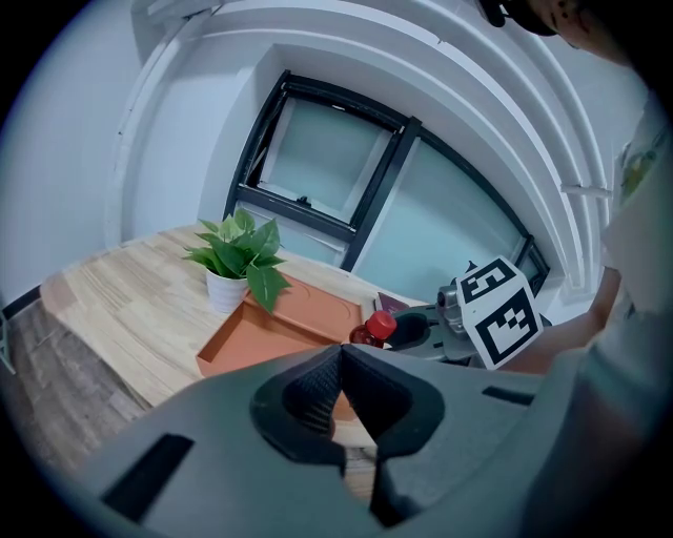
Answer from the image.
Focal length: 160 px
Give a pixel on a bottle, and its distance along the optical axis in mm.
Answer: (373, 329), 169 mm
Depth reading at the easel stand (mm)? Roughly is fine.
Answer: Not in the image
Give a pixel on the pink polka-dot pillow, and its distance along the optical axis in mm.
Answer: Pink polka-dot pillow not visible
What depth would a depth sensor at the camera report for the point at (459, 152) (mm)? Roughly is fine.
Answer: 823 mm
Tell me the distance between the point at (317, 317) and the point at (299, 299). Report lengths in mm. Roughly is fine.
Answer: 57 mm
